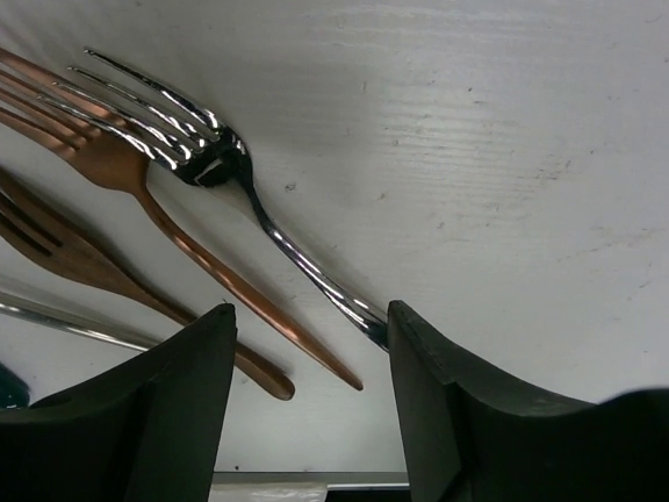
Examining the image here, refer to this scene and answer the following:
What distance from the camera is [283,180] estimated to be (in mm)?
157

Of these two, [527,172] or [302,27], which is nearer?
[302,27]

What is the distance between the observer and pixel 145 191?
0.504ft

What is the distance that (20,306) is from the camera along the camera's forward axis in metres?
0.188

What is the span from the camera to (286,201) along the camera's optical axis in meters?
0.163

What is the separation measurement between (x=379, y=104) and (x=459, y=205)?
5.2 cm

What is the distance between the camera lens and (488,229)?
0.588 feet

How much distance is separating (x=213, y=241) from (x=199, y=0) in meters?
0.083

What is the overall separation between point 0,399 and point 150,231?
0.440 ft

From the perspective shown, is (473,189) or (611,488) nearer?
(611,488)

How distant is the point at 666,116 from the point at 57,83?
0.621 feet

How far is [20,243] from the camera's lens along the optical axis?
160 mm

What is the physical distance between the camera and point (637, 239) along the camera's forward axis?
0.189 meters

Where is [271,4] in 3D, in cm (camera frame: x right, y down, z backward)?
(-1.7, -6.5, -12.0)

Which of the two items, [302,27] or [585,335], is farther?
[585,335]

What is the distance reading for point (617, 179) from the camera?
167 millimetres

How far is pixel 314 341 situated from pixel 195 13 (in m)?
0.147

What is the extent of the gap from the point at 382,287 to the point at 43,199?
13.2 cm

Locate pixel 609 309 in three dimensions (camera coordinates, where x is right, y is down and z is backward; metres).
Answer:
(0.132, 0.028, -0.220)

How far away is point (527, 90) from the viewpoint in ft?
0.465

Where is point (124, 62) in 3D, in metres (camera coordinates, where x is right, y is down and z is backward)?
(-0.059, -0.053, -0.126)

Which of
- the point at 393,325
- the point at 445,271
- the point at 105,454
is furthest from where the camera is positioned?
the point at 445,271

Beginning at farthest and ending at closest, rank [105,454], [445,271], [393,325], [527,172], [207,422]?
[445,271]
[527,172]
[393,325]
[207,422]
[105,454]
